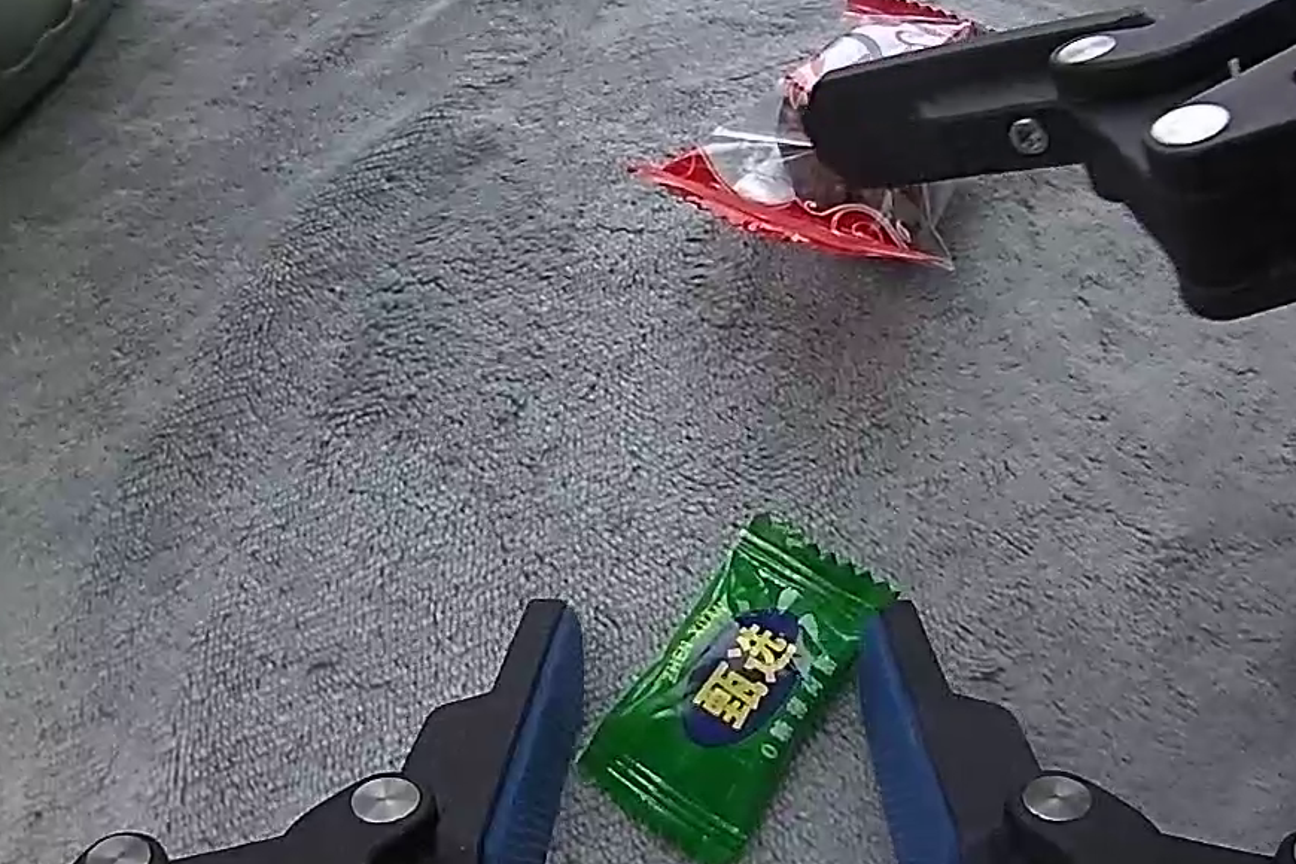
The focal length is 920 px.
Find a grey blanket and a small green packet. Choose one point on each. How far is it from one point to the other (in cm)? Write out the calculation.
Grey blanket: pixel (204, 431), depth ~ 13.6 cm
Small green packet: pixel (693, 748), depth ~ 11.3 cm
Offset across the image ~ 9.2 cm
Depth offset = 13.6 - 11.3 = 2.3 cm
Straight-line distance = sqrt(offset across the image**2 + depth offset**2) = sqrt(9.2**2 + 2.3**2) = 9.5 cm
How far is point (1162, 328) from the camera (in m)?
0.163
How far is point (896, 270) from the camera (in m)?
0.165
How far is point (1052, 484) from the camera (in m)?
0.143
